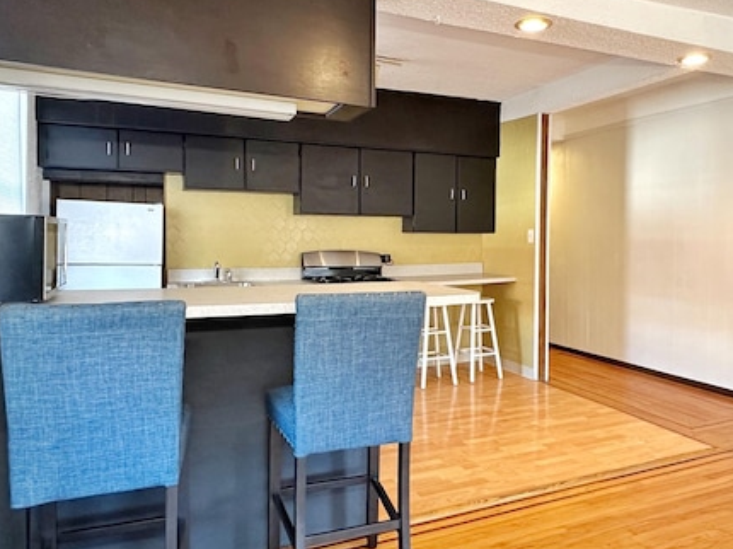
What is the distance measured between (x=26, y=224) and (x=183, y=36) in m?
0.81

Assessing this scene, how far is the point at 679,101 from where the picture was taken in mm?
4431

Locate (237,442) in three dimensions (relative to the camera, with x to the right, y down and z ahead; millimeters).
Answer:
(-474, 626, 2206)

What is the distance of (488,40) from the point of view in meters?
3.41

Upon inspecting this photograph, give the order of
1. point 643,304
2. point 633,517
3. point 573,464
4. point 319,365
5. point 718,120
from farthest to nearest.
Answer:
point 643,304 > point 718,120 > point 573,464 > point 633,517 > point 319,365

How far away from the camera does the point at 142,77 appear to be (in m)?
1.98

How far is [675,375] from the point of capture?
15.3 ft

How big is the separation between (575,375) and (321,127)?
10.1 feet

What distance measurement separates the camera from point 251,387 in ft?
7.18

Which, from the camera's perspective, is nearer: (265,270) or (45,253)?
(45,253)

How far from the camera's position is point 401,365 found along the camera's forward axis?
1810 millimetres

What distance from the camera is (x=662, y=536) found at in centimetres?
230

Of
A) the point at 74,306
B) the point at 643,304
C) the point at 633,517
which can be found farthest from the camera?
the point at 643,304

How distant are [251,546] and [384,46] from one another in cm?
289

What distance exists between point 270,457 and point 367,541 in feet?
1.89

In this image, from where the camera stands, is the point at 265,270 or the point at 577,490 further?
the point at 265,270

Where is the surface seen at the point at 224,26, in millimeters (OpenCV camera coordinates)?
(-504, -892, 2046)

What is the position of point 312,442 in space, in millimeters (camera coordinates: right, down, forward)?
(-158, 512, 1782)

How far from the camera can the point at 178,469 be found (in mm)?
1668

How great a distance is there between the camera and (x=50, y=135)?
13.2 feet

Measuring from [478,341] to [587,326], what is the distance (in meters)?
1.34

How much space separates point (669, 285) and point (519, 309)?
51.3 inches
